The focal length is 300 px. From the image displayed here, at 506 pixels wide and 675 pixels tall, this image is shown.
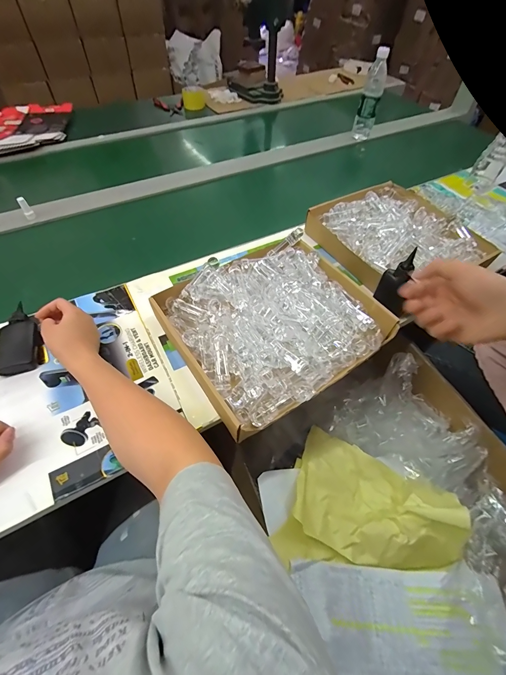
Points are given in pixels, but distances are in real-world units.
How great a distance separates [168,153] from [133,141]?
153mm

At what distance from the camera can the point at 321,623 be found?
36.6 cm

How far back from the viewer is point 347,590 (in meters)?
0.41

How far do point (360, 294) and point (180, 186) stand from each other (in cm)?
61.2

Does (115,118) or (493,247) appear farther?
(115,118)

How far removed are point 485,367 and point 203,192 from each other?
845 millimetres

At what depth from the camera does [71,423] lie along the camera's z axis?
0.43 metres

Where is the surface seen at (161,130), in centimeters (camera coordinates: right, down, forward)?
(-34.2, -76.9, 112.6)

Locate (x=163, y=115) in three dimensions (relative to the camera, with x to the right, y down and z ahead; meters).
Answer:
(-0.337, -0.836, 1.141)

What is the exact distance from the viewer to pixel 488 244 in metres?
0.62

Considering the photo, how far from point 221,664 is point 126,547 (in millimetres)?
390

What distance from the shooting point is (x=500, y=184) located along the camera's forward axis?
34.97 inches

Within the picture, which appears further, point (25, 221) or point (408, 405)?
point (25, 221)

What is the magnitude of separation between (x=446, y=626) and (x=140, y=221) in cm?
101.6

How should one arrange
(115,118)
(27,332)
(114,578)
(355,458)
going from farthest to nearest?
1. (115,118)
2. (355,458)
3. (27,332)
4. (114,578)

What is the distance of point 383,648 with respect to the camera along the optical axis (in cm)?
37.2

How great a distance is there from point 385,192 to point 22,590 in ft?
3.22

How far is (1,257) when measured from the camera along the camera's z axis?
73.6cm

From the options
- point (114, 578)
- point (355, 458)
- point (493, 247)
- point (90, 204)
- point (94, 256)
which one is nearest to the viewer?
point (114, 578)

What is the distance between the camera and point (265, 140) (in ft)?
4.54

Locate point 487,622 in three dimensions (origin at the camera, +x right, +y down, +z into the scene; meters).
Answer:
(0.298, 0.363, 0.385)

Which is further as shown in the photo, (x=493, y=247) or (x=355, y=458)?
(x=493, y=247)

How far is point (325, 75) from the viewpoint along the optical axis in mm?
1403
